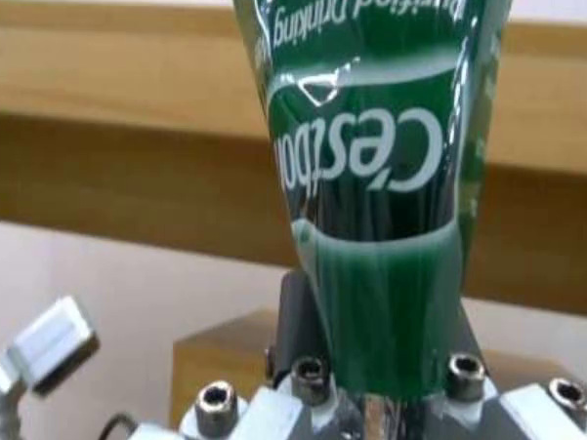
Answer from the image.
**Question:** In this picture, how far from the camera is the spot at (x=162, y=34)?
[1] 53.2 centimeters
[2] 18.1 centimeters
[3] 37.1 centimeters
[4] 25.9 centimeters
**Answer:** 1

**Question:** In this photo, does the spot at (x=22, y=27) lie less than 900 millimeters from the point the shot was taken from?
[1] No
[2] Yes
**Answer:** 2

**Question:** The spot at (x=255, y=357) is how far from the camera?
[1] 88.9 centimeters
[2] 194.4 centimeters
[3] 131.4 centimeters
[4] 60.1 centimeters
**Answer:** 4

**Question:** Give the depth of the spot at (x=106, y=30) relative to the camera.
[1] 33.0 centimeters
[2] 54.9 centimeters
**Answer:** 2

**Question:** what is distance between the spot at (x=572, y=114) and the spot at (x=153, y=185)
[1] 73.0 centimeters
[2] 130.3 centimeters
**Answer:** 1

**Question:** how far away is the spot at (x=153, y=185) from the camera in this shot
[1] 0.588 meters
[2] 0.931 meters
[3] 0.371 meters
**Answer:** 2

